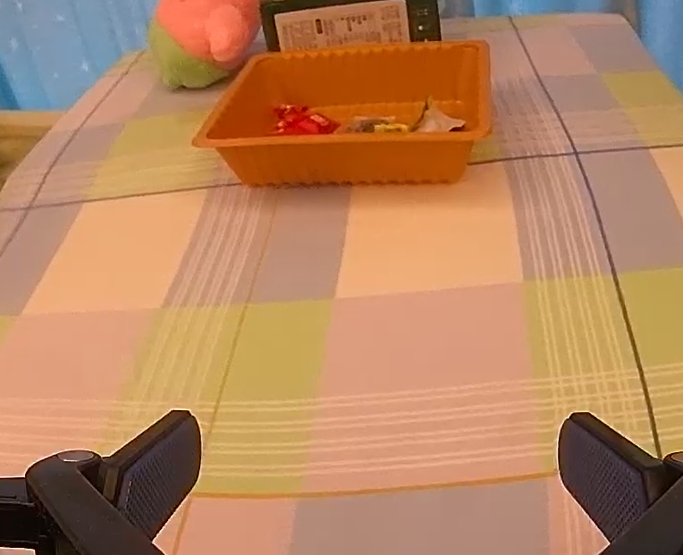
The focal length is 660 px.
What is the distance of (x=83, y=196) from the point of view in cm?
69.2

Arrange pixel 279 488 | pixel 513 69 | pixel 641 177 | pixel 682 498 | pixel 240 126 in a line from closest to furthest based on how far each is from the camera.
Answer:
pixel 682 498 → pixel 279 488 → pixel 641 177 → pixel 240 126 → pixel 513 69

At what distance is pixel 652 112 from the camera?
0.648 m

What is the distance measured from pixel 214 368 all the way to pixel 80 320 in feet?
0.483

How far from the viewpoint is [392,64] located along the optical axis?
70.6cm

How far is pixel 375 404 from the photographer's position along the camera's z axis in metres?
0.434

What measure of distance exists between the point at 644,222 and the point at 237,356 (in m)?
0.347

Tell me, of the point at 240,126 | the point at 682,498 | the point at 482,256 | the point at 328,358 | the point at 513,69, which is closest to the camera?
the point at 682,498

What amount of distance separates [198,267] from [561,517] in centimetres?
36.3

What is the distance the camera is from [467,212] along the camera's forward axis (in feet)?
1.874

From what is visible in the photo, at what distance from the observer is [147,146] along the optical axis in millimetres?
748

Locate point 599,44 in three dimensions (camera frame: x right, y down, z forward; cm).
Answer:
(33.5, -30.5, 79.4)

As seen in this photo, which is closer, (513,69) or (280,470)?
(280,470)

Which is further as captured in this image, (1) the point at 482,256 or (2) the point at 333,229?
(2) the point at 333,229

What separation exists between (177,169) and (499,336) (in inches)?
16.00

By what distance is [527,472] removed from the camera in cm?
37.4

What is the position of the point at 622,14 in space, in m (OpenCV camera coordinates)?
(0.411, -0.387, 0.871)

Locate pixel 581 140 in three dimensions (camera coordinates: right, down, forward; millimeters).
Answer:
(238, -136, 627)

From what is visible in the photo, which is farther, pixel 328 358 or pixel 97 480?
pixel 328 358

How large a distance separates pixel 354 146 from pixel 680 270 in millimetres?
291

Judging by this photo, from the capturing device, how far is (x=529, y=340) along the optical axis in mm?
451

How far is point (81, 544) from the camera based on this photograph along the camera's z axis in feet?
0.231

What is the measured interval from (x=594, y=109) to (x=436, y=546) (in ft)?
1.670
